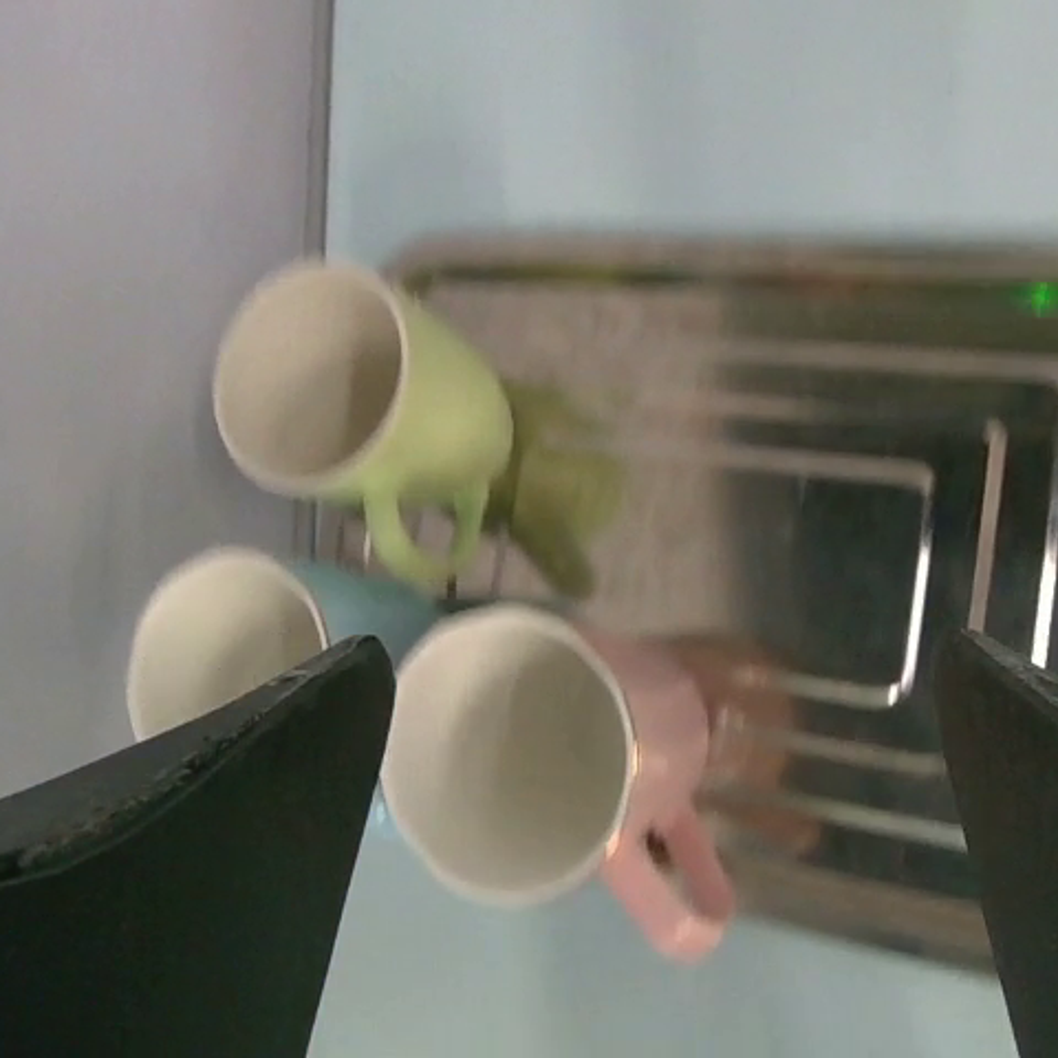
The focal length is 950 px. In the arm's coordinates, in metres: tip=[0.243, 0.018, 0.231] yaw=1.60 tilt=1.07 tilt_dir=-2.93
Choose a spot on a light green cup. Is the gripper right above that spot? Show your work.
Light green cup: at (360, 397)
Where the gripper would land: (857, 677)
Offset right in the picture ≈ -0.197 m
Offset up in the picture ≈ 0.119 m
Picture right, in the arm's axes = (cos(yaw), sin(yaw)) = (cos(1.60), sin(1.60)) = (-0.029, 1.000)
Picture up, in the arm's axes = (-sin(yaw), cos(yaw)) = (-1.000, -0.029)
Move = offset right × picture right + offset up × picture up = -0.197 × (-0.029, 1.000) + 0.119 × (-1.000, -0.029) = (-0.113, -0.200) m
New position = tip + move = (0.243, 0.018) + (-0.113, -0.200) = (0.130, -0.182) m
Length of the move = √((-0.113)² + (-0.200)²) = 0.230 m
Lined up (within 0.02 m)? 0.230 ≥ 0.02, so no
